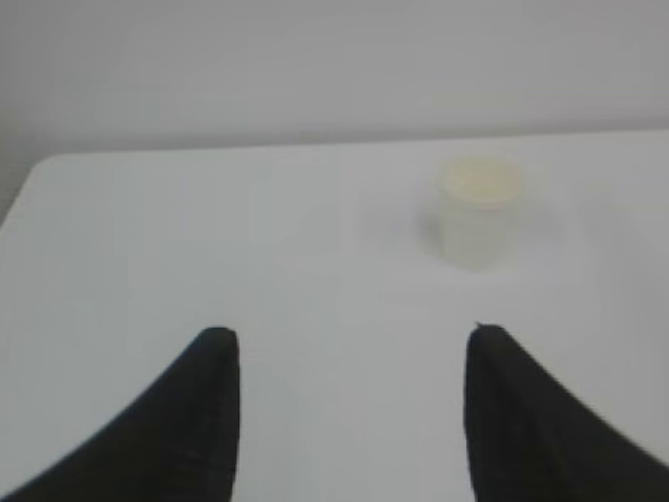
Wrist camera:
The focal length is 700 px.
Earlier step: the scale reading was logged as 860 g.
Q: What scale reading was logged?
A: 860 g
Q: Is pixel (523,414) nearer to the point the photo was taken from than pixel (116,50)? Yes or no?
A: yes
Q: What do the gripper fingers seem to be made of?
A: They look like black plastic or rubber, though the blur makes it hard to be sure.
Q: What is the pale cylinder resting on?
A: A white surface, like a tabletop.
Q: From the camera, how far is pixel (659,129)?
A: Roughly 31.3 inches from the viewpoint.
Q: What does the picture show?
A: A blurry view of a pale, cream-coloured cylindrical object on a white surface, with two dark gripper fingers in the foreground.
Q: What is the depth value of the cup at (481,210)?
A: The depth is 22.3 inches.
